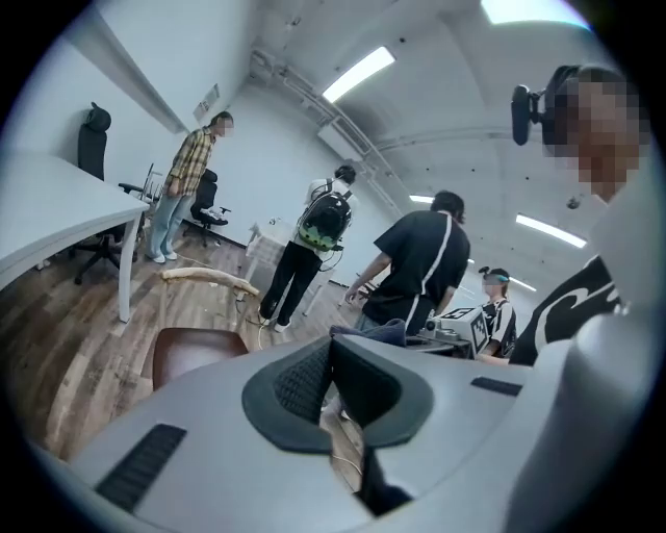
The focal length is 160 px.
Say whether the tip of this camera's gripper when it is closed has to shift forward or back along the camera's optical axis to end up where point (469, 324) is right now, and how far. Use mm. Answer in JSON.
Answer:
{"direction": "forward", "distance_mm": 60}

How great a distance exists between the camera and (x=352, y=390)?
3.21 inches

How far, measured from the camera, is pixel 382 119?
7.153ft

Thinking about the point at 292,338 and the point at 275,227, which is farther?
the point at 275,227

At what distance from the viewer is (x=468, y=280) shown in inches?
170.22

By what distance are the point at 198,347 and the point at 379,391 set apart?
2.344 feet

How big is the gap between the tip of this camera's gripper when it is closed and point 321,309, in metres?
2.481

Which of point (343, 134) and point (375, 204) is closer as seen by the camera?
point (343, 134)

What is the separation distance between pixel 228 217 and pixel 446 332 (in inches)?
134.99

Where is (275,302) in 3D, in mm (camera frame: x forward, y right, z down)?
(1443, -532, 388)

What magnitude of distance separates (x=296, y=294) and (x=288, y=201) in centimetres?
235.3

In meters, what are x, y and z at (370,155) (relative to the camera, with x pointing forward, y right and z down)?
(3.008, 0.889, -2.345)

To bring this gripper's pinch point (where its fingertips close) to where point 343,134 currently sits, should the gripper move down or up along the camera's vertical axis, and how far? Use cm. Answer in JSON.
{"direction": "up", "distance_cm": 247.3}

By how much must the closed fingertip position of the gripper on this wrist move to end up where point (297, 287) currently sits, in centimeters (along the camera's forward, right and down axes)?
(133.6, -32.1, 18.7)

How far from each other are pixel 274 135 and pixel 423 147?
2.953 m

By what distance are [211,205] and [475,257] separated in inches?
291.58

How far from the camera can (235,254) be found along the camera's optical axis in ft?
8.401

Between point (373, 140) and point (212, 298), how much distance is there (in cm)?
396.2

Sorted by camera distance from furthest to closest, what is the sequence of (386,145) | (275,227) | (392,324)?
(386,145) → (275,227) → (392,324)

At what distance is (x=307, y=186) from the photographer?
317.2 centimetres

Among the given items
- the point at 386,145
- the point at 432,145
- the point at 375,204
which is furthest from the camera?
the point at 375,204

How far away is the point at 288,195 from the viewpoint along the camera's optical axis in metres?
3.064

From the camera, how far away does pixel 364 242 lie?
4292mm

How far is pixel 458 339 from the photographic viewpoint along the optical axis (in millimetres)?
179

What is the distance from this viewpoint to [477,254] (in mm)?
4149

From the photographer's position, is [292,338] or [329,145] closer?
[292,338]

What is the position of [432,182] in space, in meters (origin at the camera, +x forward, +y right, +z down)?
(3.276, 2.543, -1.990)
